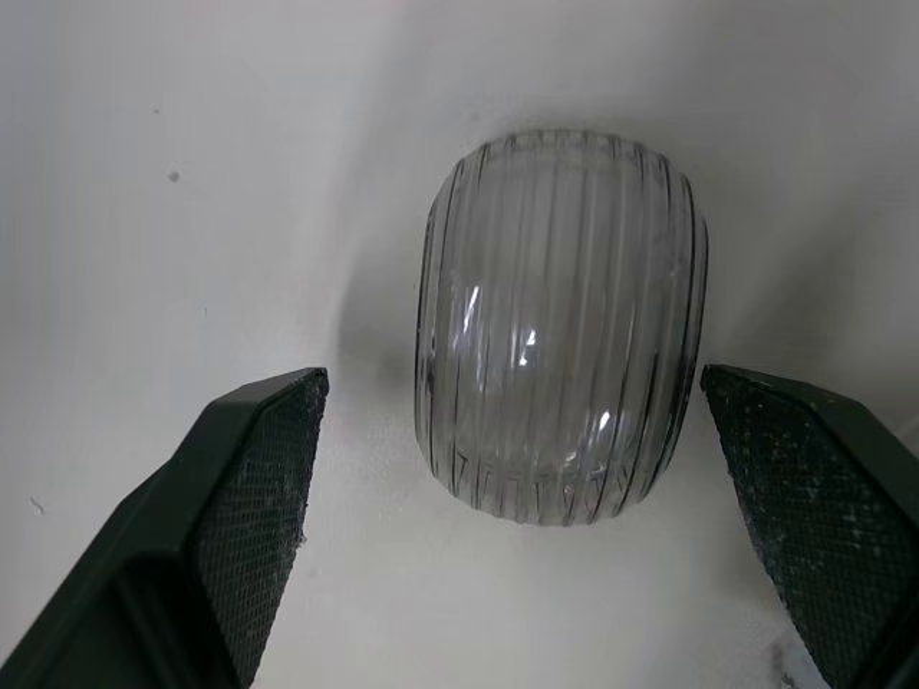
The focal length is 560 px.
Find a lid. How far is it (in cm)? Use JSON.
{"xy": [557, 289], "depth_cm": 7.8}
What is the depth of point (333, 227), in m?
0.102
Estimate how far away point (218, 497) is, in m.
0.060
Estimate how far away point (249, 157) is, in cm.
10.4
